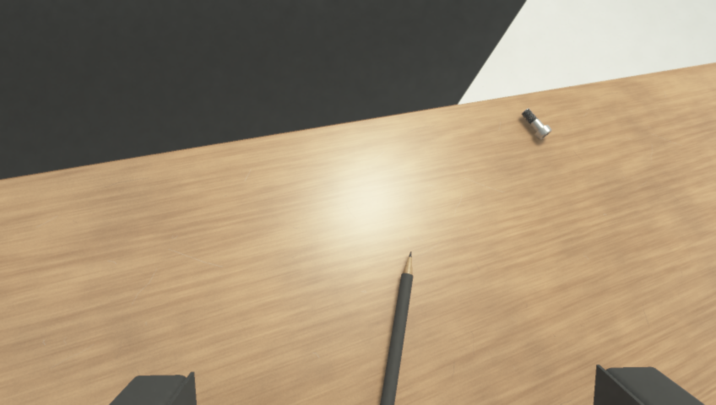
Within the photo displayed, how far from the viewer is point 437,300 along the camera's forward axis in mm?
252

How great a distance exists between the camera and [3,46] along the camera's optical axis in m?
0.490

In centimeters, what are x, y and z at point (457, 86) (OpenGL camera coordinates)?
(23.0, 26.9, -92.7)

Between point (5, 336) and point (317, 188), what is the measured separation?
17.9 cm

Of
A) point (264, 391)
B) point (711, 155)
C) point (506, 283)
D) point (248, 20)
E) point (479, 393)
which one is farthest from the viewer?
point (248, 20)

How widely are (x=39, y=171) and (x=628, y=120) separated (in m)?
0.880

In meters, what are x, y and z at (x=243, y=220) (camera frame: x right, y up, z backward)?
(-0.071, -0.011, -0.248)

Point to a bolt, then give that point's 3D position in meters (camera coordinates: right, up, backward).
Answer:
[536,124], at (0.146, 0.064, -0.328)

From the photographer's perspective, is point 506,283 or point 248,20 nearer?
point 506,283

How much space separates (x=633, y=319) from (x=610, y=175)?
0.120 metres

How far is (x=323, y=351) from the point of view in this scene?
8.83 inches

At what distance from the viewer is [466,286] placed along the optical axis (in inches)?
10.25

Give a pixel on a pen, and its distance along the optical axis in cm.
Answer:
(398,336), 22.9 cm

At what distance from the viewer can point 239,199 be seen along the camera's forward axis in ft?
0.831

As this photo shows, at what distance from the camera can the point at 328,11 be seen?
61.0cm

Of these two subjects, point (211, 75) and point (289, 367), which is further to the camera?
point (211, 75)

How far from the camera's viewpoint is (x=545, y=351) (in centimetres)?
25.3

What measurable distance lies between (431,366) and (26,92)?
2.129 ft

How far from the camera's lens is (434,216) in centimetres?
27.9
